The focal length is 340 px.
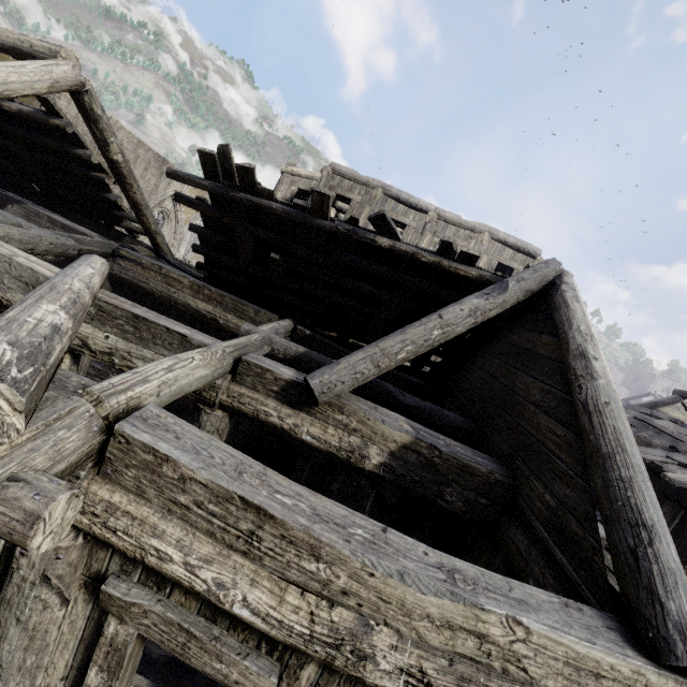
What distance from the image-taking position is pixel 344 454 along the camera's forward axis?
4.64 metres

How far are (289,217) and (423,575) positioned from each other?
6.41 m

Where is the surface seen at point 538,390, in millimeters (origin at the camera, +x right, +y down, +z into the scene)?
(2876, 689, 5070)

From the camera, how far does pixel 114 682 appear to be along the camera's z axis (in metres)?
2.41

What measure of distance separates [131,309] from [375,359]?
339 cm

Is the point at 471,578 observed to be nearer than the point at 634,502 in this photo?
Yes

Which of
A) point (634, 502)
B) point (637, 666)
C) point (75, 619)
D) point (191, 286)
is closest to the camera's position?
point (637, 666)

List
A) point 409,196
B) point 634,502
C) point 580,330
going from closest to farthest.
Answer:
point 634,502, point 580,330, point 409,196

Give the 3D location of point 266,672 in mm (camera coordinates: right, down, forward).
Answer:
(-513, 2198, 2295)

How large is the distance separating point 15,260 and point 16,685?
15.4 feet

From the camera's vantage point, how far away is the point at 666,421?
1468cm

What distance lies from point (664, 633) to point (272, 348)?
18.5ft

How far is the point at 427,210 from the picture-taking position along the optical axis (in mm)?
13227

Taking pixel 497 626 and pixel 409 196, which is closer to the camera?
pixel 497 626

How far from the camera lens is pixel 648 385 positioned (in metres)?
62.0

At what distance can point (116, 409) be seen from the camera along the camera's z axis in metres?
2.43

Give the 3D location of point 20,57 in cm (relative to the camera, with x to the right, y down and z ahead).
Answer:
(-570, -506, 607)

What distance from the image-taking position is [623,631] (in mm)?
2434

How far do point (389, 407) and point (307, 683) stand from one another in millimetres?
4259

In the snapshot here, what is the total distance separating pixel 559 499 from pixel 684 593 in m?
1.34

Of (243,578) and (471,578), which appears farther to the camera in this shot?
(471,578)

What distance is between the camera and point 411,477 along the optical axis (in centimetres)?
461

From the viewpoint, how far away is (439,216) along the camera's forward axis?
1319 centimetres
